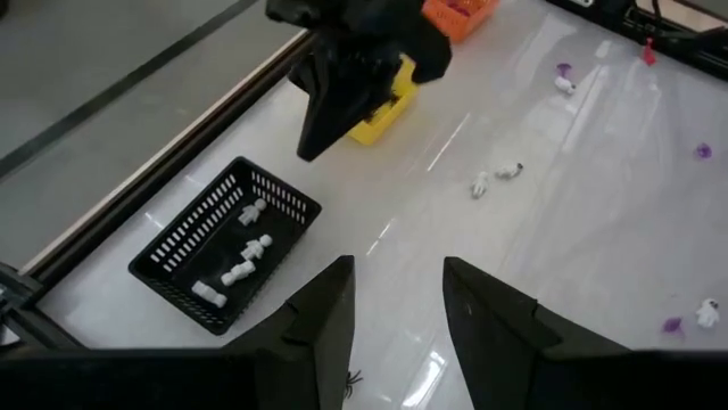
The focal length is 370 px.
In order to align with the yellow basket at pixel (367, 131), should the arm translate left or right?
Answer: left
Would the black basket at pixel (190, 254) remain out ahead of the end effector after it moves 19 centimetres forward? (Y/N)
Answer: Y
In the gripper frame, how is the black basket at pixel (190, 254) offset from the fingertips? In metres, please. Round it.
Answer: 0.20 left, then 0.12 down, then 0.25 forward
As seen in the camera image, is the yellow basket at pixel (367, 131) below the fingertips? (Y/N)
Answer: N
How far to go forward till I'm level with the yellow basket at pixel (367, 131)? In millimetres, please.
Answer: 352
